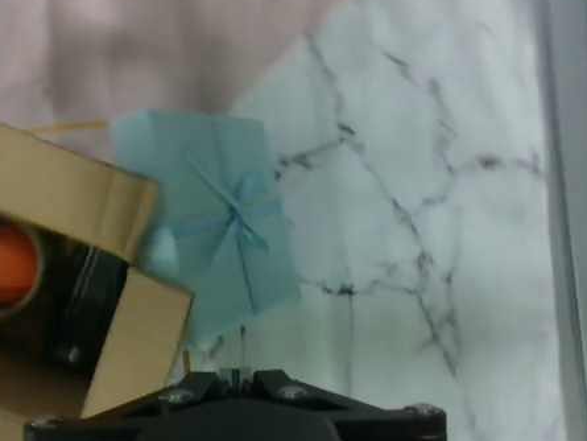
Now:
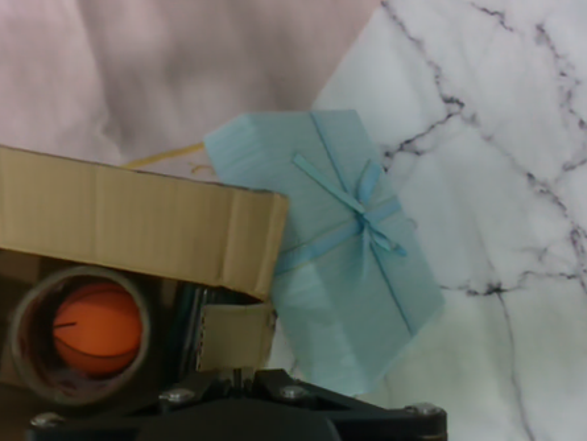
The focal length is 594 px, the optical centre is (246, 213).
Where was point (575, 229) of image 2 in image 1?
[423, 253]
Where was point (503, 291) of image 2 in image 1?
[353, 293]
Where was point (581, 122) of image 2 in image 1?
[448, 166]
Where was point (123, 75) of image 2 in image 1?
[69, 49]
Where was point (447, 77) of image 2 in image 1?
[347, 108]
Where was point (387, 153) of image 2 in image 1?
[282, 161]
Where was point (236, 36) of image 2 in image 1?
[175, 35]
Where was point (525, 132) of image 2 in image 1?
[400, 166]
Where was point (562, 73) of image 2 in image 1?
[443, 123]
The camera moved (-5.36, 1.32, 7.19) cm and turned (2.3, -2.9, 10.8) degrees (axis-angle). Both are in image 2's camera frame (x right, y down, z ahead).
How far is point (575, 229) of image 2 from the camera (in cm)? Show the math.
Same point in image 1: (423, 253)
Lens distortion: small
With the camera's turn undone = (423, 253) rotated by (-2.3, 2.9, -10.8) degrees = (463, 240)
Parallax in x = 463 - 575 = -112 px
Pixels from centre = 463 - 246 = 217 px
Depth = (focal length · move right - pixels from centre · move ahead) / parallax = (594 · (-5.36) - 217 · 7.19) / (-112) = (-3183.84 - 1560.23) / (-112) = -4744.07 / (-112) = 42.4 cm
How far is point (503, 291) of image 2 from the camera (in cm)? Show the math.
Same point in image 1: (353, 293)
Lens distortion: small
With the camera's turn undone = (353, 293) rotated by (-2.3, 2.9, -10.8) degrees = (401, 294)
Parallax in x = 401 - 503 = -102 px
Pixels from centre = 401 - 246 = 155 px
Depth = (focal length · move right - pixels from centre · move ahead) / parallax = (594 · (-5.36) - 155 · 7.19) / (-102) = (-3183.84 - 1114.45) / (-102) = -4298.29 / (-102) = 42.1 cm
